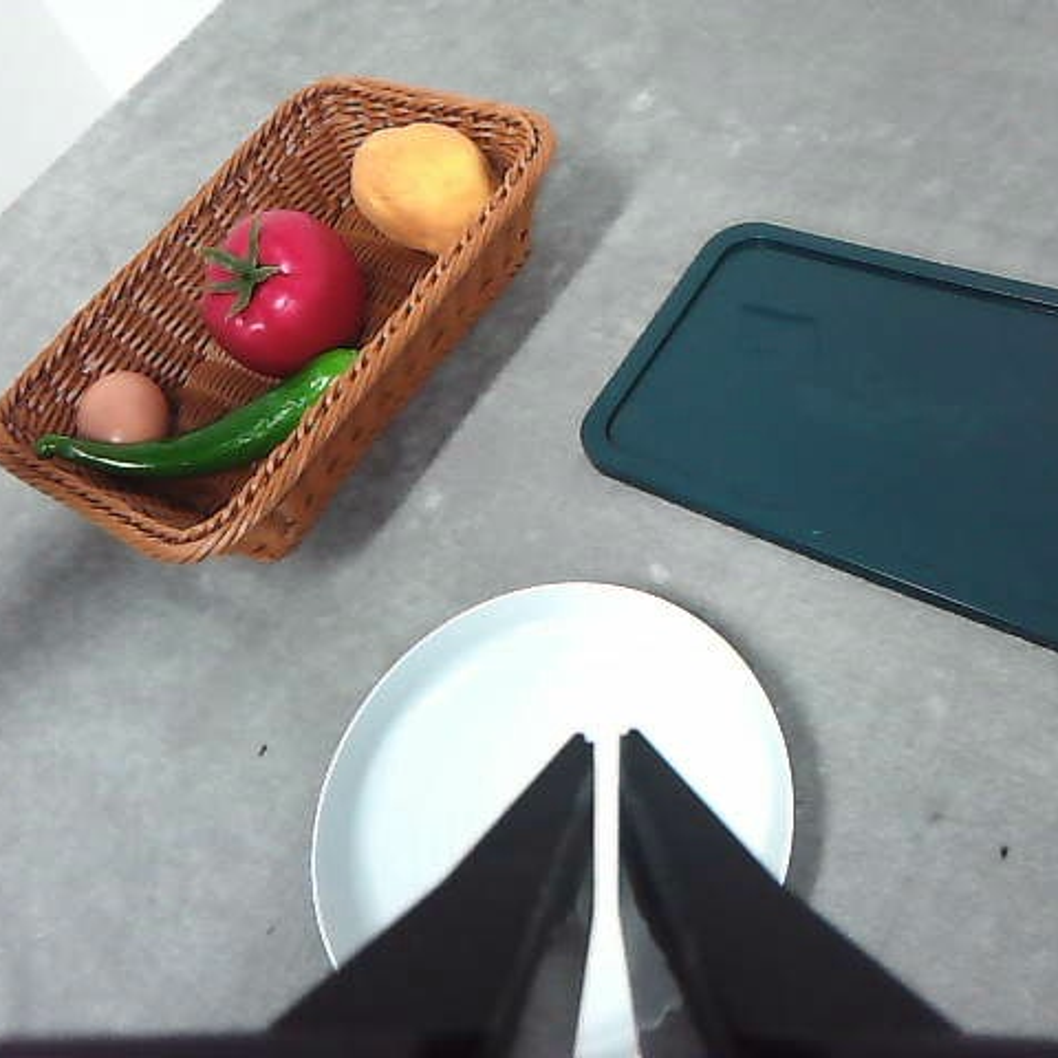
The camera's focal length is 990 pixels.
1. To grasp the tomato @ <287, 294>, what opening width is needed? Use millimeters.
About 83 mm
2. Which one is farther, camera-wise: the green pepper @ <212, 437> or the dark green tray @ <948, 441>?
The green pepper
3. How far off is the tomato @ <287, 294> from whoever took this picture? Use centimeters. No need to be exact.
About 49 cm
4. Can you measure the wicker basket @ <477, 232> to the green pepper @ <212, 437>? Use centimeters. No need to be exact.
About 16 cm
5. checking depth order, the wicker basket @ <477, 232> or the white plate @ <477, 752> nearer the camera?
The white plate
